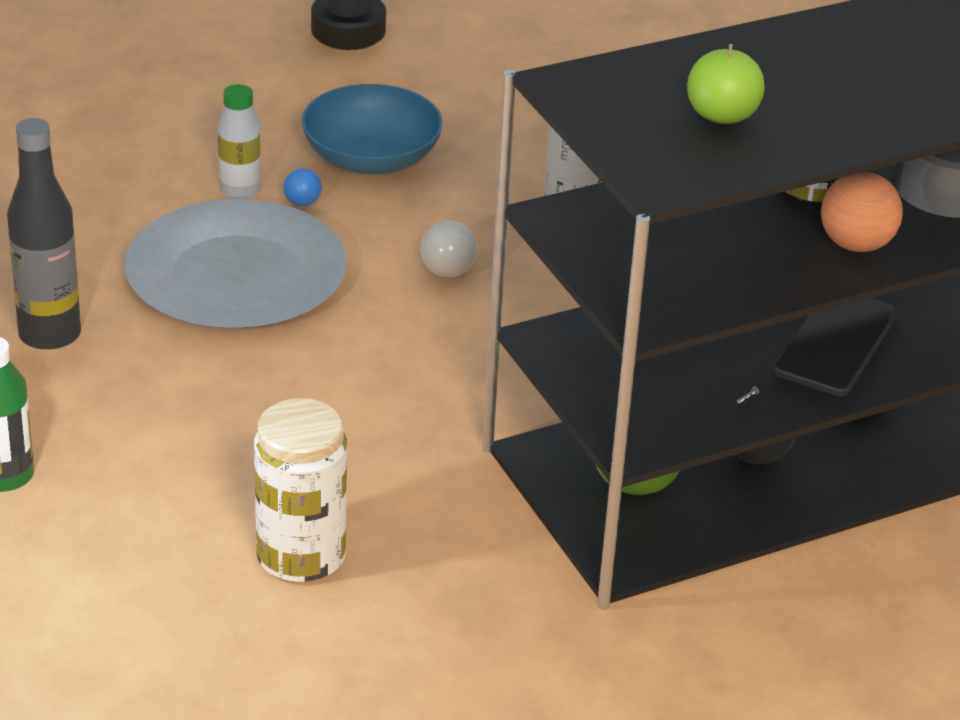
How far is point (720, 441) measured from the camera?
2.00 metres

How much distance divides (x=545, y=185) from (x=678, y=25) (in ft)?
1.38

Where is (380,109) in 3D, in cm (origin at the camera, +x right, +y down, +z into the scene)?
(-10.9, -27.3, 260.8)

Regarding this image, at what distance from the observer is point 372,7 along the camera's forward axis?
9.033ft

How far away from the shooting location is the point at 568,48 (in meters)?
2.77

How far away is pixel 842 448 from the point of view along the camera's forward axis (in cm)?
220.1

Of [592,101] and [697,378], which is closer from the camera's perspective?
[592,101]

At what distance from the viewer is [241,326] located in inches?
90.26

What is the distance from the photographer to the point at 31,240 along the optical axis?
220.2 centimetres

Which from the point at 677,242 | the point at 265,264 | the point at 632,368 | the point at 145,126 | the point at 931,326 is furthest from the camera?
the point at 145,126

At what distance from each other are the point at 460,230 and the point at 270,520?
48.0cm

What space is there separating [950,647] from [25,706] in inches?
30.17

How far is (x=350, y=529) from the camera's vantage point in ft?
6.88

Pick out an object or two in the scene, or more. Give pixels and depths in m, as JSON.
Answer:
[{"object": "jar", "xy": [300, 490], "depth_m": 1.969}, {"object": "ball", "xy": [861, 212], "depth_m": 1.950}]

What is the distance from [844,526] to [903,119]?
396mm

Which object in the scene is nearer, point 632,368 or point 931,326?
point 632,368

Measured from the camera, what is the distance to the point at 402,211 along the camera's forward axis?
8.166 ft

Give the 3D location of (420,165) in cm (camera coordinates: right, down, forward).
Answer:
(-6.4, -20.8, 256.0)
